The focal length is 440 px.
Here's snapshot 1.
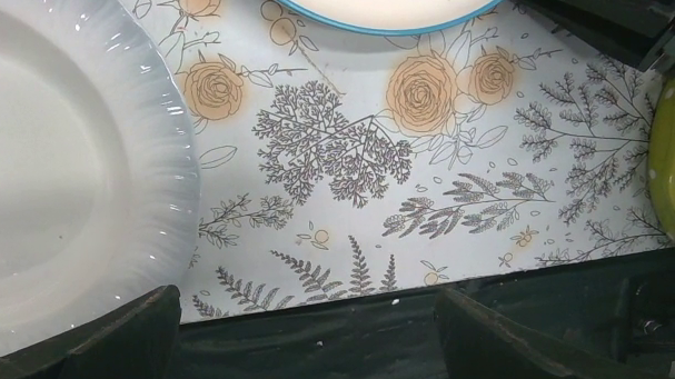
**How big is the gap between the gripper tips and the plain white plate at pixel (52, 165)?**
About 0.127 m from the plain white plate at pixel (52, 165).

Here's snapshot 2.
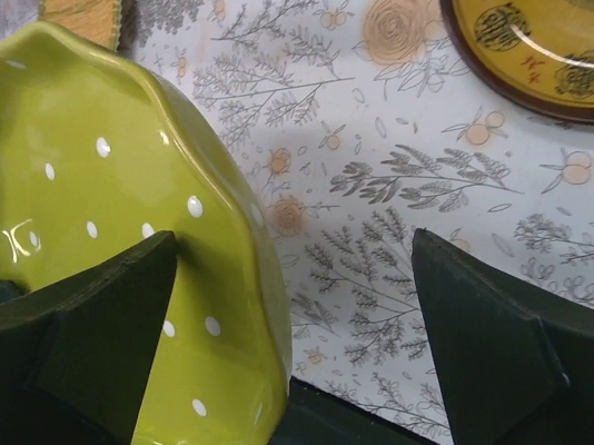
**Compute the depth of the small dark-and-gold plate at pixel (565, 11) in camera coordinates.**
Its depth is about 0.190 m.

